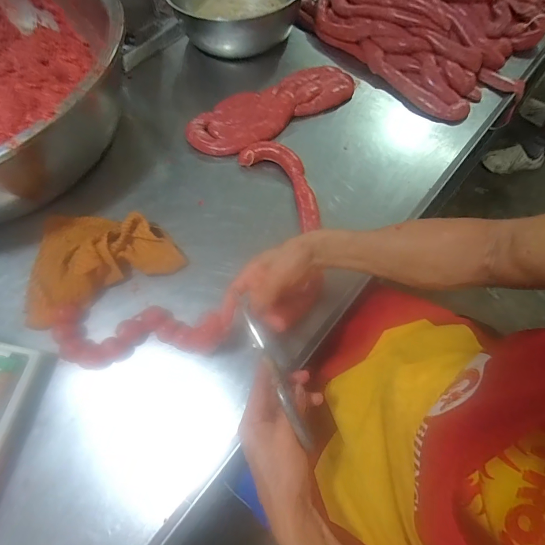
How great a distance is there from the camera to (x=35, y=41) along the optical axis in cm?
75.3

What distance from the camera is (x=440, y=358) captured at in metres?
0.422

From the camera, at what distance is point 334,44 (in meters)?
0.815

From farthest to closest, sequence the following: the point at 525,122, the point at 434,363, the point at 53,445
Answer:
the point at 525,122 → the point at 53,445 → the point at 434,363

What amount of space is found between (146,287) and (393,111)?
619 mm

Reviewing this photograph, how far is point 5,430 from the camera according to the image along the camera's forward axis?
45.7 cm

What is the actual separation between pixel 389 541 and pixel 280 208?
49.2cm

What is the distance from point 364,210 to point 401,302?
18.5 cm

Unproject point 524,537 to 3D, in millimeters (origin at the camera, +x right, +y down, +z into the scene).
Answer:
(165, 174, 221)

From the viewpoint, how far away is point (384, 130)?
27.71 inches

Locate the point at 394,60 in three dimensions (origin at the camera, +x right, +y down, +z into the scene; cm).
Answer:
(26.7, -46.3, 73.6)

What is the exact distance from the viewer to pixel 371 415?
43.6 cm

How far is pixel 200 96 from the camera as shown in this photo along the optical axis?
0.826m

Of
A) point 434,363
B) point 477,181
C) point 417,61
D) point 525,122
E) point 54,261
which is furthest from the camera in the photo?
point 525,122

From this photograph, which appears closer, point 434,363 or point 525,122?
point 434,363

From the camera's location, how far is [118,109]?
2.515 feet

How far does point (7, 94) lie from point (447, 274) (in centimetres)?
76.4

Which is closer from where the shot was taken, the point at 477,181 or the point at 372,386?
the point at 372,386

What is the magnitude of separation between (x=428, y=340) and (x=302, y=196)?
316 millimetres

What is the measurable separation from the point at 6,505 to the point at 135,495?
0.164 meters

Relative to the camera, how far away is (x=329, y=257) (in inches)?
17.62

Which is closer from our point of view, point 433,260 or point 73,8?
point 433,260

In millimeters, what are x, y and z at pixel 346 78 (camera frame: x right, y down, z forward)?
(163, -425, 739)
